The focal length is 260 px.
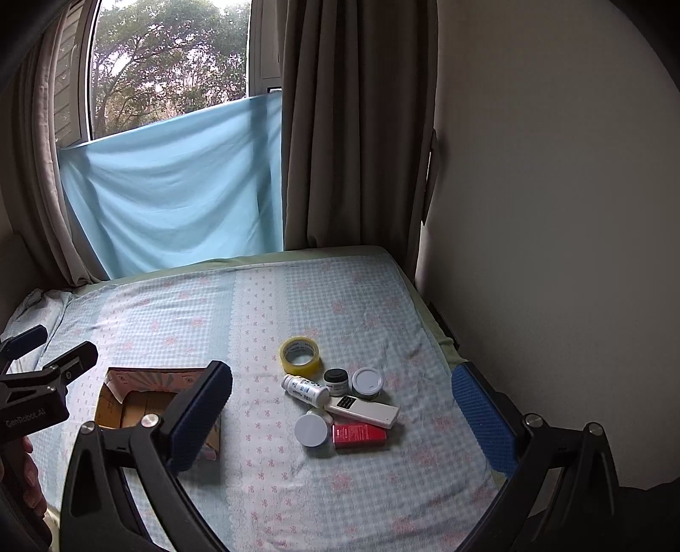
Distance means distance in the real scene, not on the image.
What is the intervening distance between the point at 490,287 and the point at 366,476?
0.576 metres

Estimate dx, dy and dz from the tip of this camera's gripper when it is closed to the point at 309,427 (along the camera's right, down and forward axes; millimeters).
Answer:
(-60, 223, 309)

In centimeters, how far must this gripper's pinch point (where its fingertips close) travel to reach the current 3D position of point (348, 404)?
41.6

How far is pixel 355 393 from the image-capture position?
0.514 metres

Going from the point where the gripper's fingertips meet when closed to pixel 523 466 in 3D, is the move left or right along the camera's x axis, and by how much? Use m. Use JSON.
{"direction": "right", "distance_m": 0.051}

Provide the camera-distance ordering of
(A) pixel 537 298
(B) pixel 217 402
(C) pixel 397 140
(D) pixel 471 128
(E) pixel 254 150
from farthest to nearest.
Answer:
(E) pixel 254 150 → (C) pixel 397 140 → (D) pixel 471 128 → (A) pixel 537 298 → (B) pixel 217 402

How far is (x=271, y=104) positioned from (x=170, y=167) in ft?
1.598

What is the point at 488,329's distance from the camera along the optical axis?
0.677 metres

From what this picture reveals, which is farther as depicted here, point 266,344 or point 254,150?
point 254,150

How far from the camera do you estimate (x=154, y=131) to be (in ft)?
2.352

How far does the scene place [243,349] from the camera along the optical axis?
0.623 metres

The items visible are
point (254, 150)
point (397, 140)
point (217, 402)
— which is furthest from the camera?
point (254, 150)

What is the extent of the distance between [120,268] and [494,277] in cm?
162.9

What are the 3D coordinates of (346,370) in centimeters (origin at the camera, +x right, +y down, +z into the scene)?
(1.3, 19.0, 58.6)

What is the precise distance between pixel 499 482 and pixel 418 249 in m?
0.885

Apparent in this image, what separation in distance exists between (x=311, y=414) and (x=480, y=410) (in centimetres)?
42.7

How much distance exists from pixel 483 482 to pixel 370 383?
330 mm

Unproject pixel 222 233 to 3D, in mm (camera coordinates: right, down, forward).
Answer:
(-533, -249, 1076)

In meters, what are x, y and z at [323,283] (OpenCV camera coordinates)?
(-0.055, -0.018, 0.826)

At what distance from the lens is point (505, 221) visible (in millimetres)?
553

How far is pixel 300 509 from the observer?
13.46 inches

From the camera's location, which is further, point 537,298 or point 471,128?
point 471,128

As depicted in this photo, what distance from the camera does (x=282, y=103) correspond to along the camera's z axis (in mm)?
690

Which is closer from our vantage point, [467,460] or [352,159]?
[467,460]

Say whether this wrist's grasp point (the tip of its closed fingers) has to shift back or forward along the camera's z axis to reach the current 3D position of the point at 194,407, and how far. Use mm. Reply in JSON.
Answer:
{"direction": "back", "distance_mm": 52}

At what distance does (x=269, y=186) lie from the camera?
1.015 m

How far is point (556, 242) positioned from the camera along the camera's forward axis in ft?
1.322
